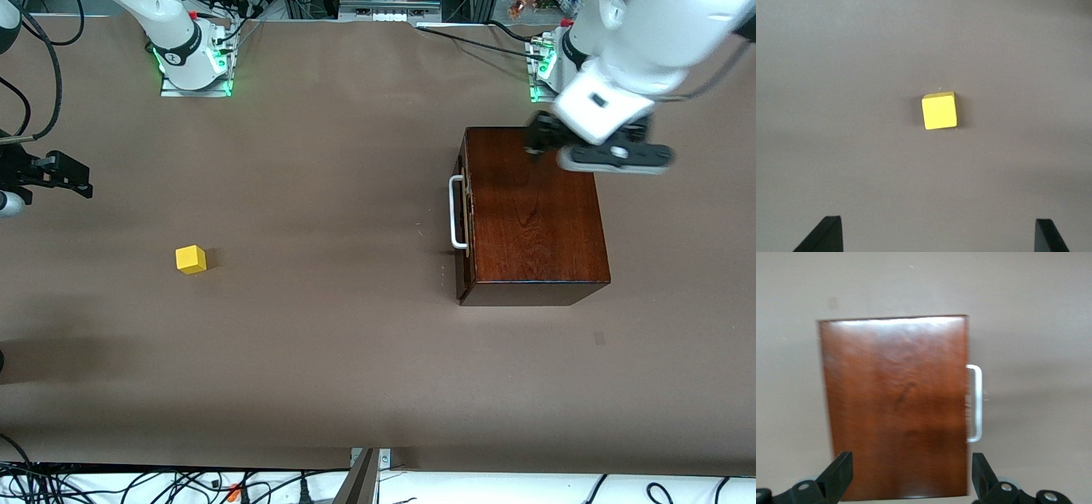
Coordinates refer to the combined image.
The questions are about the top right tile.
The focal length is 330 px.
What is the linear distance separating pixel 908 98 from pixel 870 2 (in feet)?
0.553

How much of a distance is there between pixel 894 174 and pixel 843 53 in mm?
228

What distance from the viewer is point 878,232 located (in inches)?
25.04

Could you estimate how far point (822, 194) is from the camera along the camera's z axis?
2.077 ft

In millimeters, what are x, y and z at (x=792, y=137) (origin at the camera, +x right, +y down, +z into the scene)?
(-231, 18, 613)

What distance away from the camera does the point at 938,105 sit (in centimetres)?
50.8

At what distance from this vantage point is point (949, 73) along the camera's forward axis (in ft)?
1.785

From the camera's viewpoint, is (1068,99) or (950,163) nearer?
(1068,99)

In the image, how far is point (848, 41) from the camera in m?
0.555

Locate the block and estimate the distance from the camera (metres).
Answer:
(940, 112), 0.510 metres

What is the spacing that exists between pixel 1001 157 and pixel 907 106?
7.25 inches

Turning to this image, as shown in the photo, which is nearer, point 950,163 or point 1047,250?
point 1047,250

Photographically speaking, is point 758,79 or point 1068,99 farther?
point 758,79

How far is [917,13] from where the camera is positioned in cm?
52.8

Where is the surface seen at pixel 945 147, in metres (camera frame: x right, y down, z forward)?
(0.039, 0.037, 0.576)

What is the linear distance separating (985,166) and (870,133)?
0.210 m

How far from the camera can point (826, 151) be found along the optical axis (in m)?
0.610

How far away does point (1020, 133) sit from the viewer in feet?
1.806
